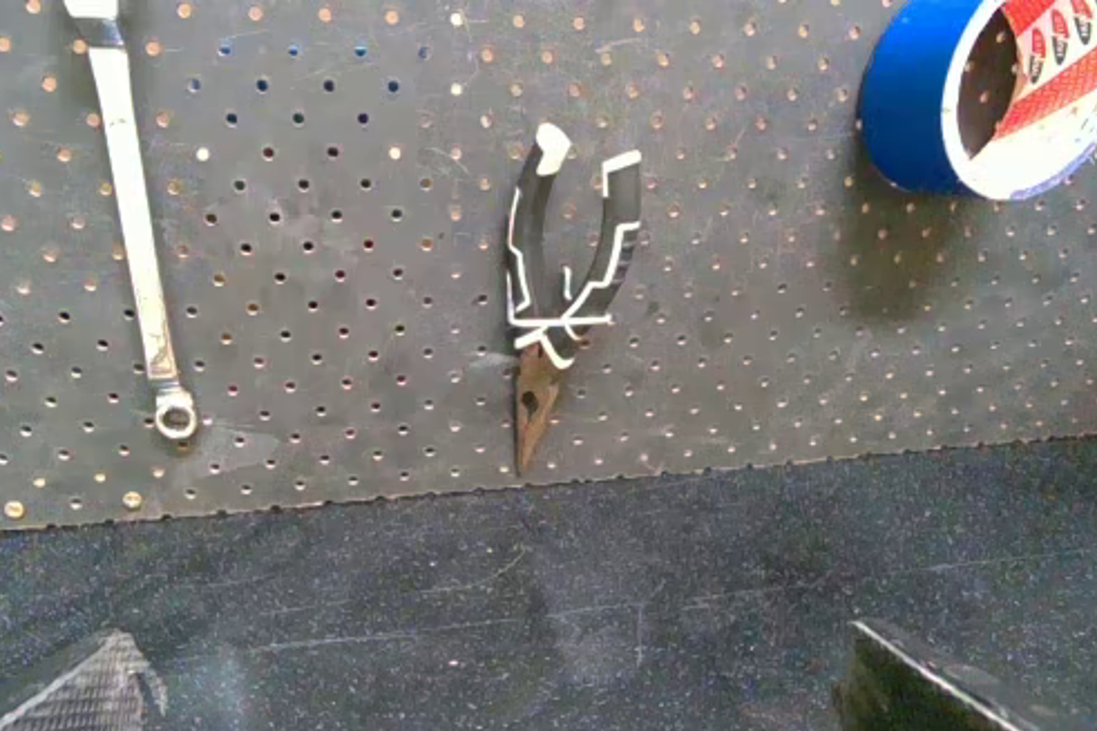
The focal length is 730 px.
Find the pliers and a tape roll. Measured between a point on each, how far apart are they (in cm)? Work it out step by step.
Pliers: at (559, 305), depth ≈ 34.5 cm
Tape roll: at (937, 54), depth ≈ 29.6 cm
Difference across the image ≈ 17.9 cm
Depth difference = 34.5 - 29.6 = 4.9 cm
Total distance = √(difference across the image² + depth difference²) = √(17.9² + 4.9²) = 18.6 cm
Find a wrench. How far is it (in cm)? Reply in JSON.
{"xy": [112, 52], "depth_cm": 26.5}
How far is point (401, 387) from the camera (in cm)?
35.0
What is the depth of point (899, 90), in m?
0.31
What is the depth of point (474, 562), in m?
0.34
